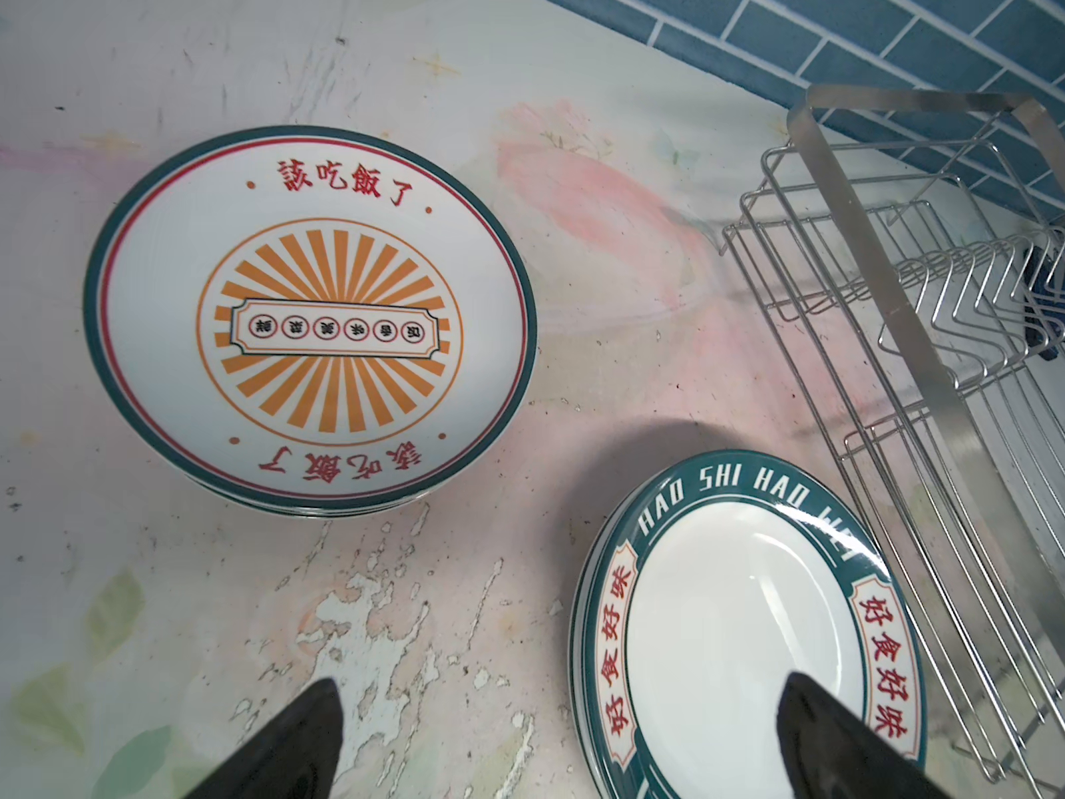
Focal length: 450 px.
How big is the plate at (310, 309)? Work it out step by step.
Real size ≈ 17.9 cm
Opposite edges: (159, 166), (461, 469)
Apparent size = √((461 − 159)² + (469 − 166)²) = 428 px
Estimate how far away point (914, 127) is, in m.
0.507
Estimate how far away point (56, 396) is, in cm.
19.5
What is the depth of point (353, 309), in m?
0.216
